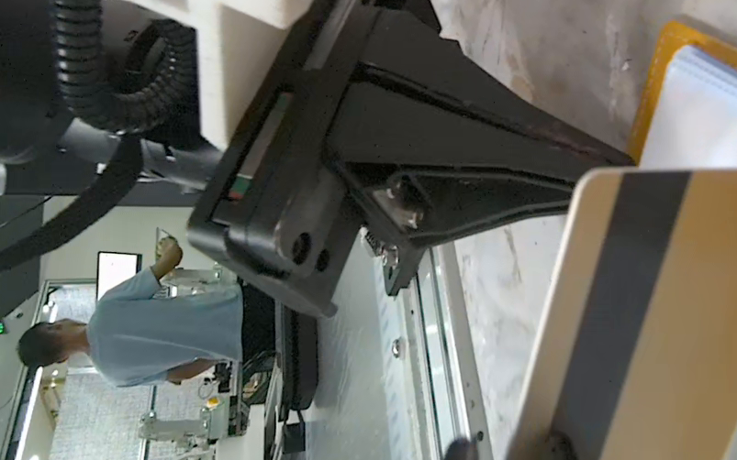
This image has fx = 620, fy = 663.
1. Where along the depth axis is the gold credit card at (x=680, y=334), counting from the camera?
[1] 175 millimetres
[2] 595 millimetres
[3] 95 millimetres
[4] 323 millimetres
3
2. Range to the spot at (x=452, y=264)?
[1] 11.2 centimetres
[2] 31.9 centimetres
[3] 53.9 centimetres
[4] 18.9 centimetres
2
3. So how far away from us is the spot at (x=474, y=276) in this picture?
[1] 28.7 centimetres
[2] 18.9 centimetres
1
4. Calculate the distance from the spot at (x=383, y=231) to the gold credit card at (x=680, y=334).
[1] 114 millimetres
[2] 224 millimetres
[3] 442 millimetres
1
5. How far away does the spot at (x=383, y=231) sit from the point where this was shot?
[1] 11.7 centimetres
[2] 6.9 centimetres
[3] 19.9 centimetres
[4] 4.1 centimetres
3
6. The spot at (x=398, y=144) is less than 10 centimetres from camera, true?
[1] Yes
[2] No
2
